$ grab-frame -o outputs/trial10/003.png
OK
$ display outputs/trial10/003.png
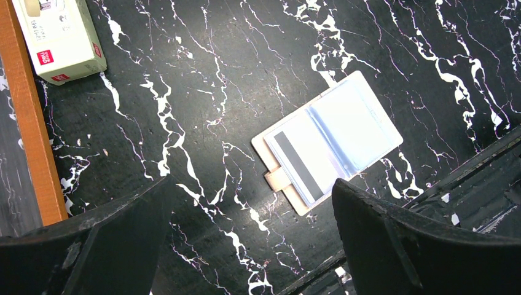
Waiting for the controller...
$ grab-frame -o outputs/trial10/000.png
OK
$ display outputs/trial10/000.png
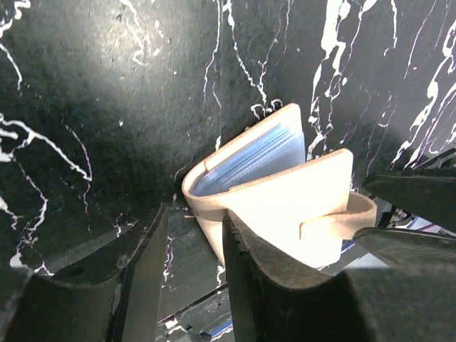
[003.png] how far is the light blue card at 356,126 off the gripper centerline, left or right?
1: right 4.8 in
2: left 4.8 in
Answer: 1
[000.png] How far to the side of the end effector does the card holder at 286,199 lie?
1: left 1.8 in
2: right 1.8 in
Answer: 2
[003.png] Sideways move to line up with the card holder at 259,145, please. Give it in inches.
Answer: right 0.3 in
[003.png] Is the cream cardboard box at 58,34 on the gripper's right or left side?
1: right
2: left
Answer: 2
